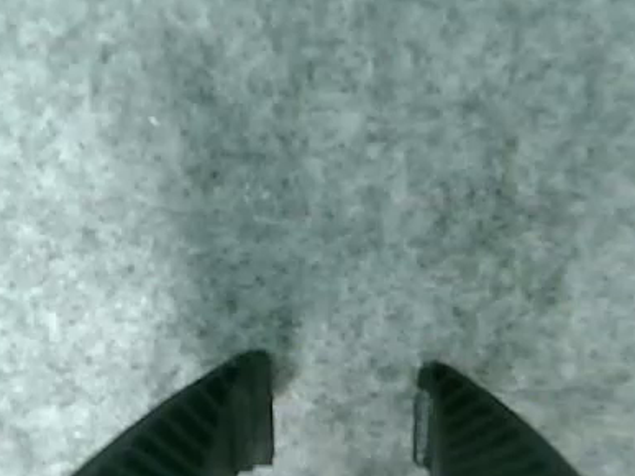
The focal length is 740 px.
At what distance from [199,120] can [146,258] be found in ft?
0.077

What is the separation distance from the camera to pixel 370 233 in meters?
0.120

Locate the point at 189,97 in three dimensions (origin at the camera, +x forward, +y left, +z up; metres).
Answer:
(0.109, 0.019, 0.021)

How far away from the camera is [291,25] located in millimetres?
107

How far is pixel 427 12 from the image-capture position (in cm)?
10.8

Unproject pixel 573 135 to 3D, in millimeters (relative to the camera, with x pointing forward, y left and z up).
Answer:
(117, -40, 16)

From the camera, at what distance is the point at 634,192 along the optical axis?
0.397 ft

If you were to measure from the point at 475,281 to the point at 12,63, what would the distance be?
0.255 ft

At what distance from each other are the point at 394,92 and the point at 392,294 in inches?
1.29

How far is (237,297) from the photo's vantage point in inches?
4.77

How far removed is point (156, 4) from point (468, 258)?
6.1 centimetres

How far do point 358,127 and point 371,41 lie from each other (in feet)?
0.042

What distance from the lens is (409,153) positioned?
11.6cm

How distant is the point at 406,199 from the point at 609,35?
38 millimetres

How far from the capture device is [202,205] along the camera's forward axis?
116 millimetres

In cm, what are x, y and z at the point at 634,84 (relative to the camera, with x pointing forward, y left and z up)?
(11.4, -4.8, 2.3)

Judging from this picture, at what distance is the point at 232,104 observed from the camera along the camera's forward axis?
110 mm

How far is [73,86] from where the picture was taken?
0.107 m
